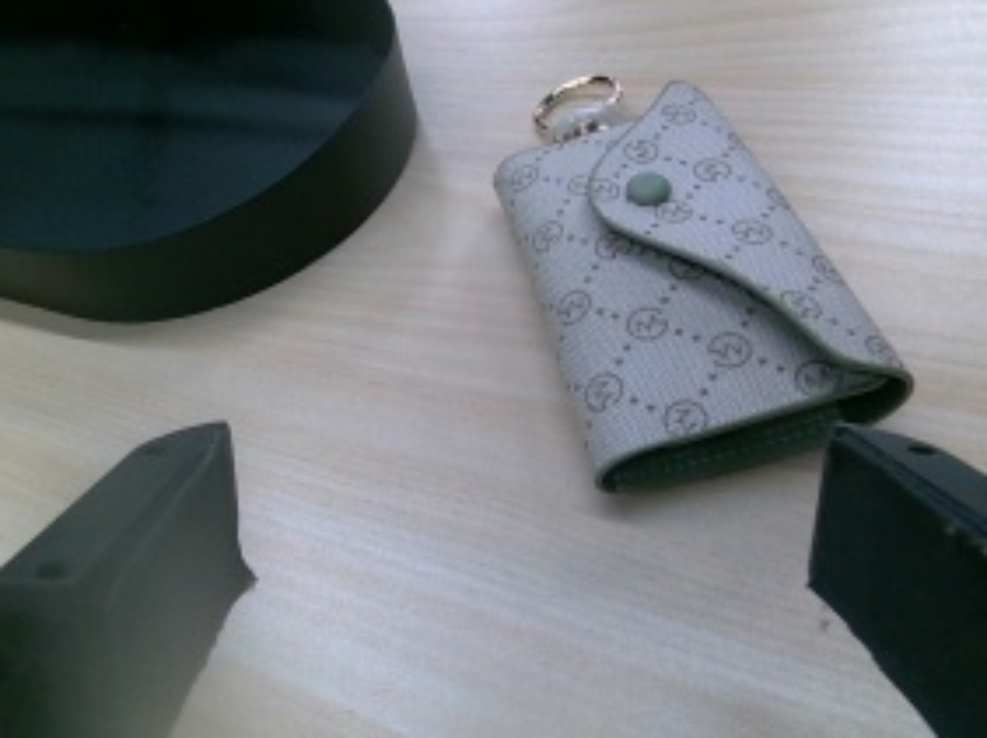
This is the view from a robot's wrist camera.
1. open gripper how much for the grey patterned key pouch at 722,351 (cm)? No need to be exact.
6 cm
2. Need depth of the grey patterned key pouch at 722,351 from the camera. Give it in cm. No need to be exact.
16 cm
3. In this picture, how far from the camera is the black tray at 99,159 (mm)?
281 mm
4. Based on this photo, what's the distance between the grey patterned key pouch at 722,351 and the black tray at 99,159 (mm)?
240 mm
